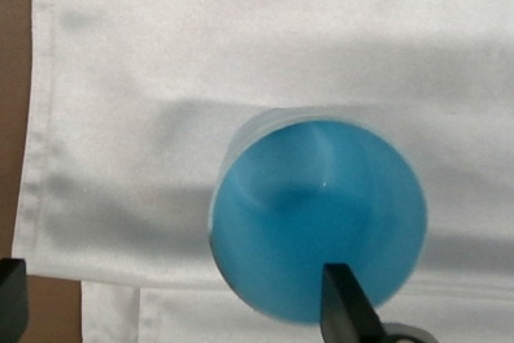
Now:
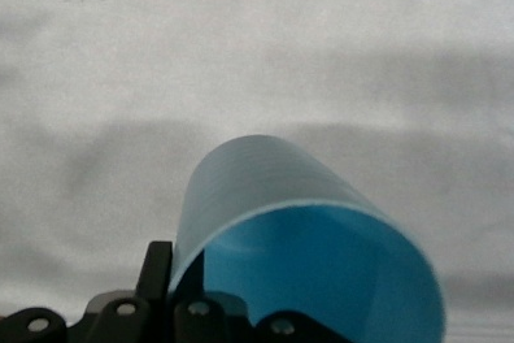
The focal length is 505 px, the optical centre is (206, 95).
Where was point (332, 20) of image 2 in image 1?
out of view
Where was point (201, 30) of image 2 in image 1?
out of view
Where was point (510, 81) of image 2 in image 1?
out of view
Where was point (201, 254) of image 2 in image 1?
on the gripper
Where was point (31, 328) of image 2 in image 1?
on the gripper
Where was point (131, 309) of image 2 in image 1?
on the gripper
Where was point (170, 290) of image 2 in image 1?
on the gripper
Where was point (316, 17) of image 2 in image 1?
out of view
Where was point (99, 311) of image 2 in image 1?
on the gripper
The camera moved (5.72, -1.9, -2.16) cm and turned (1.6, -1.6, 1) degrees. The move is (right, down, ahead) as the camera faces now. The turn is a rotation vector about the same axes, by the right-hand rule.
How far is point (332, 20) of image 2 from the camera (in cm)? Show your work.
In image 1: out of view, so can't triangulate
Depth by eye ~ 26.5 cm
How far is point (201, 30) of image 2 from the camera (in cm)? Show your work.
In image 1: out of view, so can't triangulate
Depth by eye ~ 26.6 cm
